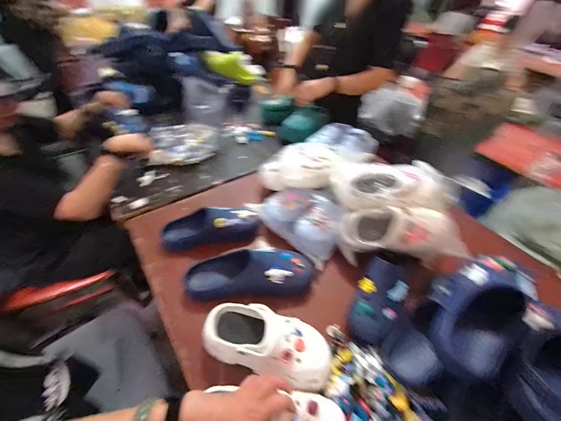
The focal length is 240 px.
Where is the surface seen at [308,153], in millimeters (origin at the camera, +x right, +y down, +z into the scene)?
(82, -171, 721)

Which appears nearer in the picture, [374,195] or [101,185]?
[374,195]

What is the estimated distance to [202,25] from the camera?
4.266ft

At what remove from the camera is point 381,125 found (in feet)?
5.833

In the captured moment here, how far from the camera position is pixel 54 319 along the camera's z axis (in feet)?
3.603

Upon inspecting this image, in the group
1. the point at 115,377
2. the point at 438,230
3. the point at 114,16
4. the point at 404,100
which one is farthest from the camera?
the point at 114,16

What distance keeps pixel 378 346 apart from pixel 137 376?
0.809 m

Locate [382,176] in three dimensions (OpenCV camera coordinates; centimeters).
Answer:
(26.2, -8.8, 62.3)

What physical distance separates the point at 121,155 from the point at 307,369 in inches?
34.51

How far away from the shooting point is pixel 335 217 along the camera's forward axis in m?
0.646

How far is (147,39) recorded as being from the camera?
1.061m

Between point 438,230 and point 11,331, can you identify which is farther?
point 11,331

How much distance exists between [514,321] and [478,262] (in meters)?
0.113

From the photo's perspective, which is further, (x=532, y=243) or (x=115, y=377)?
(x=532, y=243)

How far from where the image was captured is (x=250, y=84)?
1339 millimetres

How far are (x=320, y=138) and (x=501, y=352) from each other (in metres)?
0.758

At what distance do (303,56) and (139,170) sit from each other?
3.079ft

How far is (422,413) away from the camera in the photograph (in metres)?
0.450

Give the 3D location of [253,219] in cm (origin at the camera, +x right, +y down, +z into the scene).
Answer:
(-7.8, 2.6, 69.0)

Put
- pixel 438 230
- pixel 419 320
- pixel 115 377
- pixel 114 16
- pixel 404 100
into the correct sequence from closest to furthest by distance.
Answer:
pixel 419 320, pixel 438 230, pixel 115 377, pixel 404 100, pixel 114 16

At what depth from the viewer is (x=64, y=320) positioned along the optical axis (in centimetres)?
114.9

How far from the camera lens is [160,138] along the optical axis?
0.994 m

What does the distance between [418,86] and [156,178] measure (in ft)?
5.594
